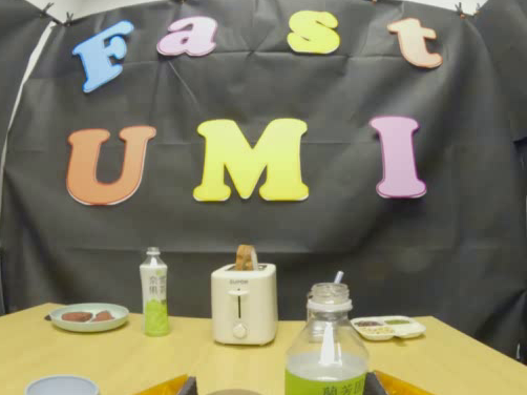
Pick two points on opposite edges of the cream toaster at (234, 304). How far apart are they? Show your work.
Real span ≈ 13.1 cm
Edge pixels: (211, 304), (276, 304)
Apparent span = 276 - 211 = 65 px
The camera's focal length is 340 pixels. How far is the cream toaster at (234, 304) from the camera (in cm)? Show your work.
Depth = focal length × real span / apparent span = 340 × 13.1 / 65 = 68.5 cm
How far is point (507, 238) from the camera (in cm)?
85.3
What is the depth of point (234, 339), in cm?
65.3
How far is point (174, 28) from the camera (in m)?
0.958
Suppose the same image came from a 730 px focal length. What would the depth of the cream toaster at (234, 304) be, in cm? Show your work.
Depth = focal length × real span / apparent span = 730 × 13.1 / 65 = 147.1 cm
